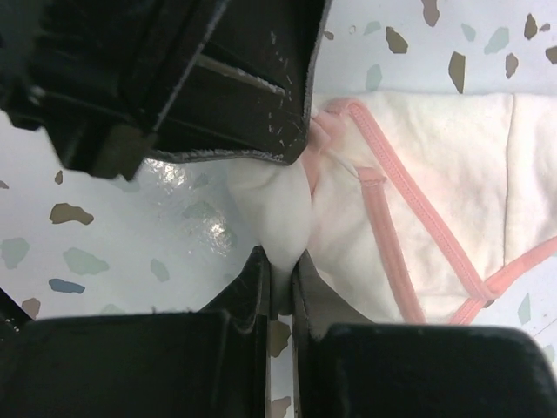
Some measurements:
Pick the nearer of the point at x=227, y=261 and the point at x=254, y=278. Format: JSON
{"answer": "point at x=254, y=278"}

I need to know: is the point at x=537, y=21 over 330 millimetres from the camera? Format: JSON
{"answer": false}

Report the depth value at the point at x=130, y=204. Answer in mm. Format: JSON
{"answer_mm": 154}

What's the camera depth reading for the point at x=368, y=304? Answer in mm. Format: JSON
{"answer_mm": 154}

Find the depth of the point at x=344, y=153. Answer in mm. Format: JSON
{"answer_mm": 149}

